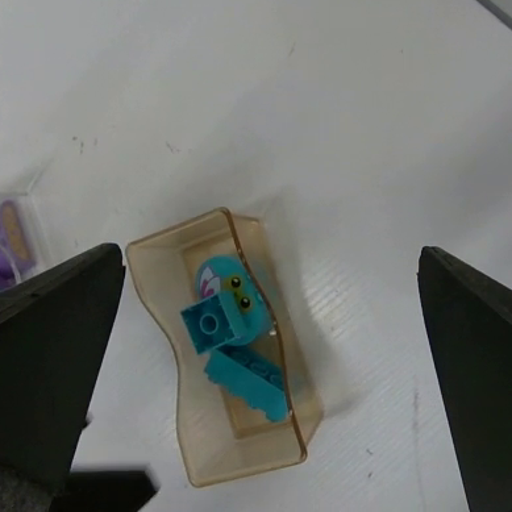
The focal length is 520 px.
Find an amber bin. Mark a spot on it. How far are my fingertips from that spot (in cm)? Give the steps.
Where the fingertips would meet: pixel (267, 258), depth ≈ 14.9 cm
Amber bin: pixel (228, 440), depth ≈ 37.1 cm
Ahead = object depth - fingertip depth = 37.1 - 14.9 = 22.2 cm
Right of the fingertips ≈ -3.7 cm
Down from the fingertips ≈ 16.0 cm
Total distance = √(ahead² + right² + down²) = √(22.2² + (-3.7)² + 16.0²) = 27.6 cm
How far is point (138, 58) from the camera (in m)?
0.43
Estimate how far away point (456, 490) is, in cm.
33.3
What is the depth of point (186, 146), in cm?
41.0
